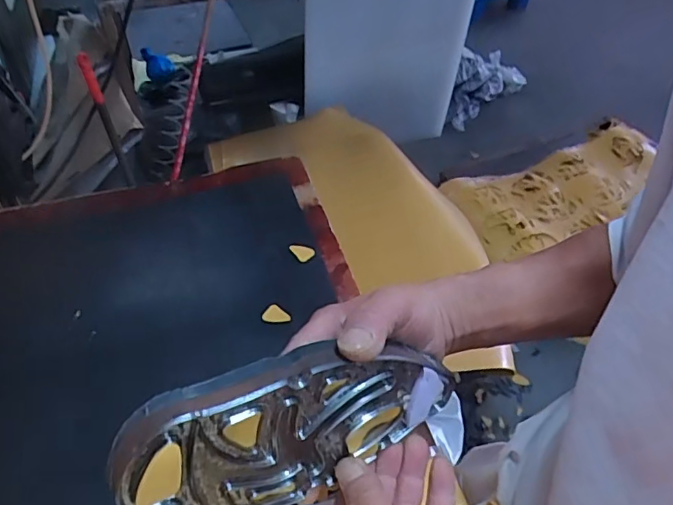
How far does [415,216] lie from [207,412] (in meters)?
1.534

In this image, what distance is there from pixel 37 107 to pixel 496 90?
2.047 meters

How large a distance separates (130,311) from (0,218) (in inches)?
10.08

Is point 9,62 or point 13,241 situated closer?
point 13,241

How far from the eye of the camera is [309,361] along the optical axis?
0.293 metres

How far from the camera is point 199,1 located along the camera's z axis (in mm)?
1637

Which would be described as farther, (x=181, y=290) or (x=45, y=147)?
(x=45, y=147)

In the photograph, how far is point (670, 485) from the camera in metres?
0.256

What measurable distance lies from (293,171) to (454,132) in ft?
5.167

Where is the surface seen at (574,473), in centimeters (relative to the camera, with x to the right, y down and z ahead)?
(14.0, 13.1, 31.8)

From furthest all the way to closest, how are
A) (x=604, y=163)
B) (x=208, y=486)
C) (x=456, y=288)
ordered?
(x=604, y=163)
(x=456, y=288)
(x=208, y=486)

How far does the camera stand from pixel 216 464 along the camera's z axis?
11.13 inches

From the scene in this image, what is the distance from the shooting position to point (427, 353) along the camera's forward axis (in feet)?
1.234

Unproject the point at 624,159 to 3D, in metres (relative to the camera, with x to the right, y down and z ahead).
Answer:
(1.005, -0.326, 1.891)

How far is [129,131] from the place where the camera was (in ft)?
5.634

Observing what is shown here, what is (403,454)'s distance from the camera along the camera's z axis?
1.210 feet

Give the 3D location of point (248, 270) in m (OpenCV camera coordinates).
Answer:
(-0.108, 0.022, 0.631)

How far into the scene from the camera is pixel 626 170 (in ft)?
6.059

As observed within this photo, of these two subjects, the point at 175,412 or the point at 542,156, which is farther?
the point at 542,156

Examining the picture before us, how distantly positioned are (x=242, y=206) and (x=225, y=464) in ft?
1.505

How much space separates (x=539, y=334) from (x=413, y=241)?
1.336m

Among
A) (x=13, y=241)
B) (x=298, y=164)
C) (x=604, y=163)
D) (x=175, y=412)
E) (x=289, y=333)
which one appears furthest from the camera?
(x=604, y=163)

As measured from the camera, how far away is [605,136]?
6.526ft
